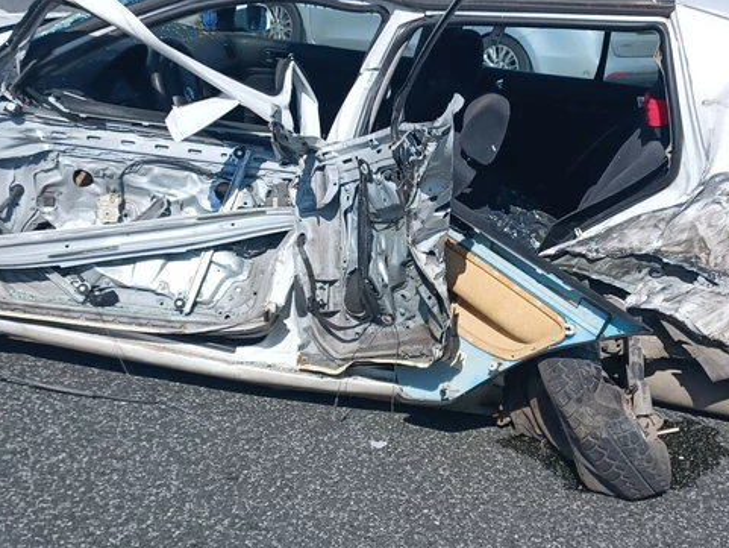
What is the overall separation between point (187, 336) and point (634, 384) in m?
1.43

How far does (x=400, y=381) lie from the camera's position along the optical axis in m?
3.61

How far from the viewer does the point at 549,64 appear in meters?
4.78

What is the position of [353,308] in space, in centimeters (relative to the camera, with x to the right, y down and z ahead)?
(-3, 11, 344)

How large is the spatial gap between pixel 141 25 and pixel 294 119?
0.54m

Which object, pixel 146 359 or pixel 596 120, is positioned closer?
pixel 146 359

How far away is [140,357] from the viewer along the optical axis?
3776 mm

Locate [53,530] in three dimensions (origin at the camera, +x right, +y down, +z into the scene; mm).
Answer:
(-840, 695, 3157)

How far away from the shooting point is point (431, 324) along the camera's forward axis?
11.3ft

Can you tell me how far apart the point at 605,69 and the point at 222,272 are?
6.71 feet

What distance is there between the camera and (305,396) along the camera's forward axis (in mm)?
3940

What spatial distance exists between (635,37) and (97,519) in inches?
100

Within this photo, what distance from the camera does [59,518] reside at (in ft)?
10.5

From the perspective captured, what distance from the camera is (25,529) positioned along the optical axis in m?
3.15

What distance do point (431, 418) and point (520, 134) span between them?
4.55 ft

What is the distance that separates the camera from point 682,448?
3769 millimetres

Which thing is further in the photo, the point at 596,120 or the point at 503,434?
the point at 596,120

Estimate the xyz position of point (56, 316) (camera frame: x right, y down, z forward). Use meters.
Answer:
(-0.99, 0.14, 3.75)

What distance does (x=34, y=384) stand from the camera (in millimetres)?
3956

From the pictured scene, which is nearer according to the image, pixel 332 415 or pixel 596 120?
pixel 332 415

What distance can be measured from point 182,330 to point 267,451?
1.54 feet
